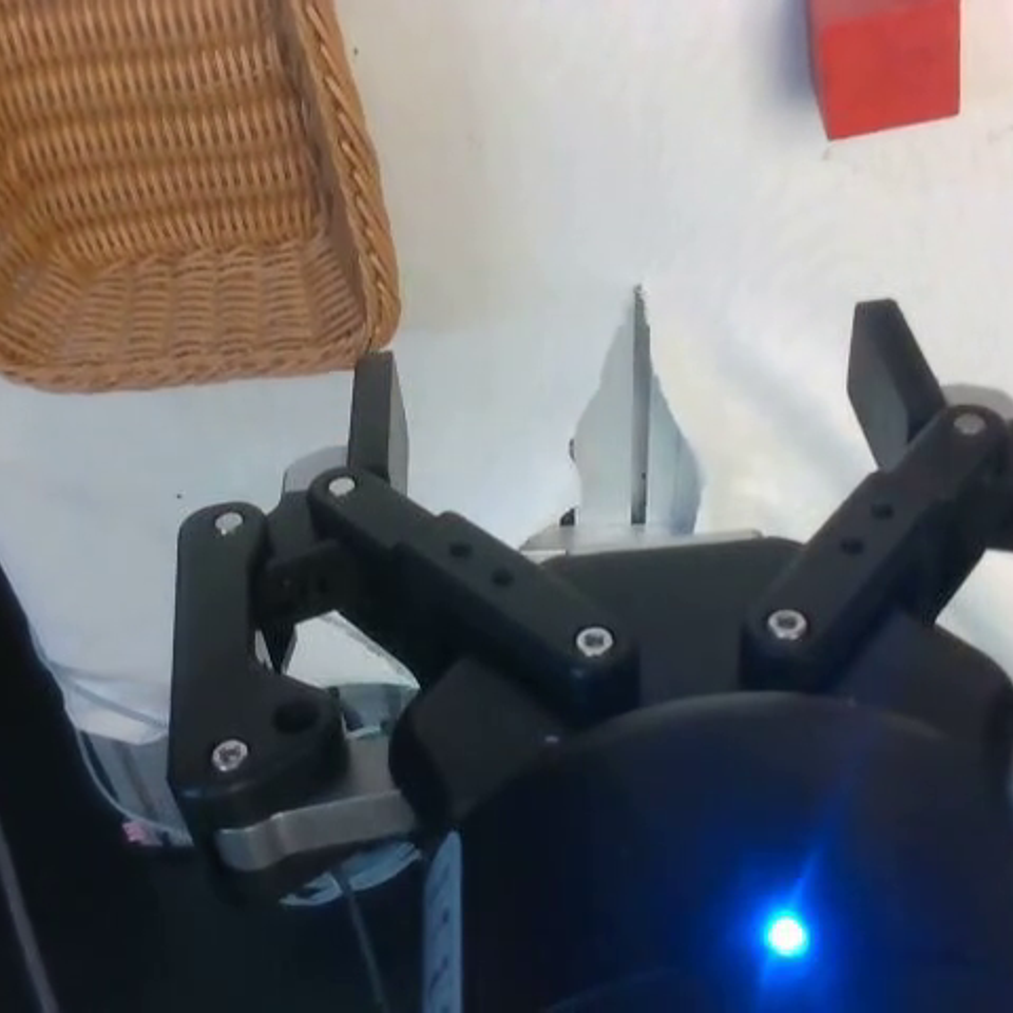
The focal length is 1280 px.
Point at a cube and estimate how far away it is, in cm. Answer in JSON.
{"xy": [883, 53], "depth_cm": 47.1}
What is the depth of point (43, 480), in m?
0.73
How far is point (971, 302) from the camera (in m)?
0.61
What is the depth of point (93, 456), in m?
0.71
